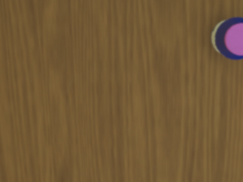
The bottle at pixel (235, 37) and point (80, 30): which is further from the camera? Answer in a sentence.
Point (80, 30) is deeper.
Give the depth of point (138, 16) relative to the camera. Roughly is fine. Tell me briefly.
Somewhere near 396 millimetres.
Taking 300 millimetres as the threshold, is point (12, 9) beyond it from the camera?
yes
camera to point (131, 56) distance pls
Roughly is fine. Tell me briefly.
Roughly 409 millimetres from the viewpoint.
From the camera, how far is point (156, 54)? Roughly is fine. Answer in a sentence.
It's 400 millimetres away.
